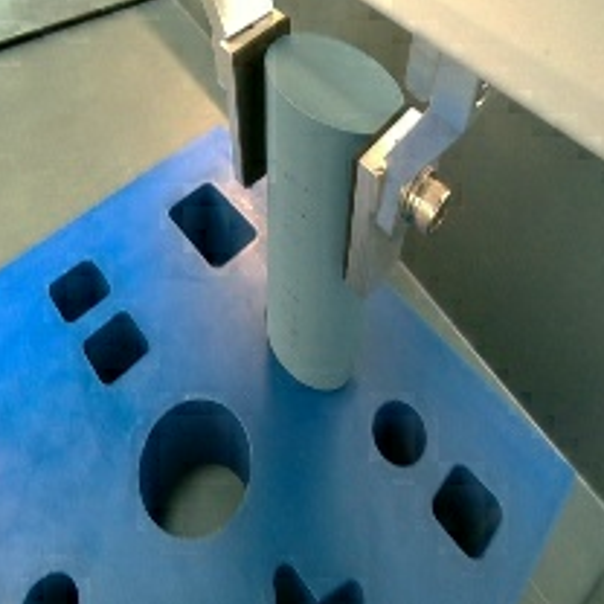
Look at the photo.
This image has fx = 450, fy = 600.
The real-world distance between pixel (323, 242) and pixel (271, 88) is approximately 1.5 inches.
Pixel (344, 378) has a depth from the camera of 7.6 inches.
Looking at pixel (323, 242) and pixel (329, 152), what sits nearer the lens is pixel (329, 152).
The estimated depth of pixel (271, 88) from the camera is 4.9 inches.
Judging by eye, pixel (15, 480) is 6.5 inches from the camera.
The z-distance from the camera to pixel (172, 207) is 9.4 inches.
